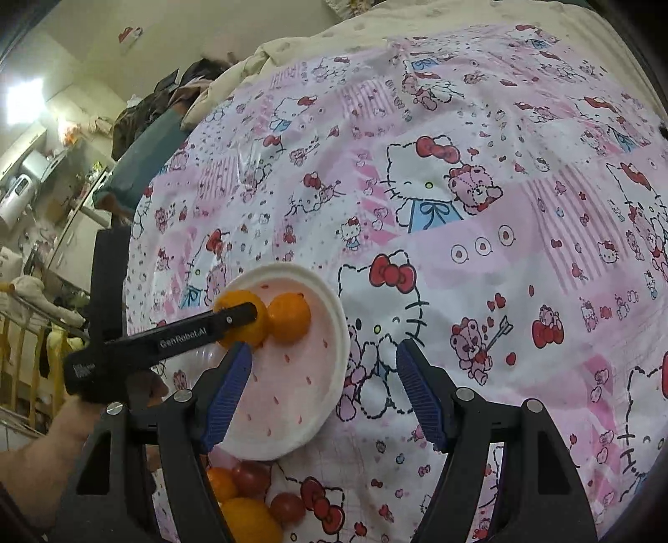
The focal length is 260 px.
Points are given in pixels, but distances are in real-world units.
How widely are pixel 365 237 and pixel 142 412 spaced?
221 millimetres

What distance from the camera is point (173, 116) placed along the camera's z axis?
1.930ft

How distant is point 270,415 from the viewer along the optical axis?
0.695 ft

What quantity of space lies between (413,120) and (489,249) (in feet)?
0.671

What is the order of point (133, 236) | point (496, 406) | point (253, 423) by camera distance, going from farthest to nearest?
point (133, 236) → point (253, 423) → point (496, 406)

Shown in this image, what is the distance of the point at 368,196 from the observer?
0.264 m

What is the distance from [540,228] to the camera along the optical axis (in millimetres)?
149

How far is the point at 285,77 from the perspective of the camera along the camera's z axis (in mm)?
493

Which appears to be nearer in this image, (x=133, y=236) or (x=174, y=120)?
(x=133, y=236)

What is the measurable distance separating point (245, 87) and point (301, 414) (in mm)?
795

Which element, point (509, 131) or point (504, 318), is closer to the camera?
point (504, 318)

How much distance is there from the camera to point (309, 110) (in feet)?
1.216

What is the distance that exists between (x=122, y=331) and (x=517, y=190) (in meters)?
0.312

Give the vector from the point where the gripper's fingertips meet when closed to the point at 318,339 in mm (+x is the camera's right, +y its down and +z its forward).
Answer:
(-6, 19, 98)

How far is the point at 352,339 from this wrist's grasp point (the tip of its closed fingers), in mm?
85

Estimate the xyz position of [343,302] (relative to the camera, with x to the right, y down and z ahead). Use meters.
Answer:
(0.017, 0.021, 0.225)

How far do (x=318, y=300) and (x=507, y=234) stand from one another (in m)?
0.175

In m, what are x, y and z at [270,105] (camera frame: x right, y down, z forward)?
(-0.114, -0.366, 0.449)

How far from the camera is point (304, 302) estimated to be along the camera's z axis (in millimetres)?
232

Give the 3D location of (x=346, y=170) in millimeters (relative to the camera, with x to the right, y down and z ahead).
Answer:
(28, -133, 300)

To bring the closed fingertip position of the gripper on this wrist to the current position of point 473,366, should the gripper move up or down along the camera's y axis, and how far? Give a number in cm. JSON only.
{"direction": "down", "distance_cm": 2.8}

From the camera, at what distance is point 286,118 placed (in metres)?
0.425

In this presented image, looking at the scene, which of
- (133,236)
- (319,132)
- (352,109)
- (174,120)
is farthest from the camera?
(174,120)

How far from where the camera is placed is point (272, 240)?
0.971ft

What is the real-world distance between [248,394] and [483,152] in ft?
1.134

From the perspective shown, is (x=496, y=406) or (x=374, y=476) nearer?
(x=496, y=406)

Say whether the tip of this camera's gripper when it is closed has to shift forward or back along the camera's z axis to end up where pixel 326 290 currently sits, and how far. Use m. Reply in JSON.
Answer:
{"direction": "forward", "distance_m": 0.094}
